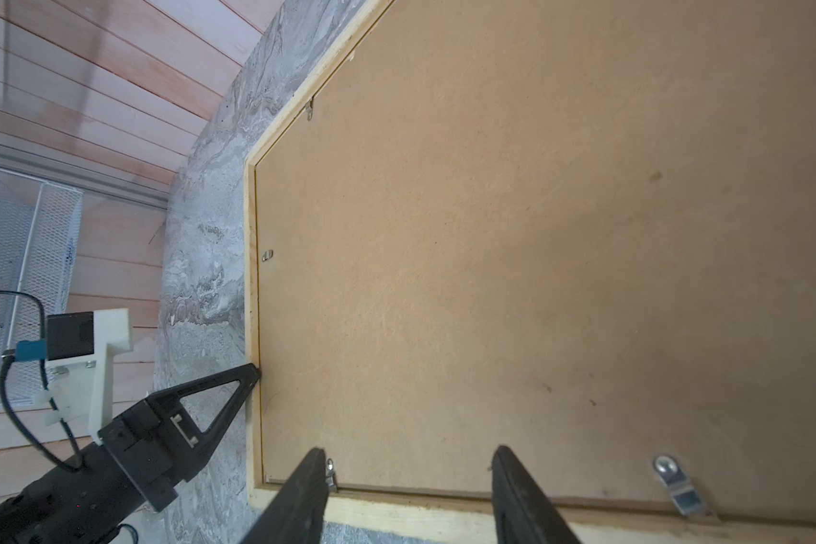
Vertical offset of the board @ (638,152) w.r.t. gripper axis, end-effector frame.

Up: 7.3 centimeters.

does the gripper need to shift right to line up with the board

Yes.

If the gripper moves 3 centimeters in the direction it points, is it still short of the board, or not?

Yes.

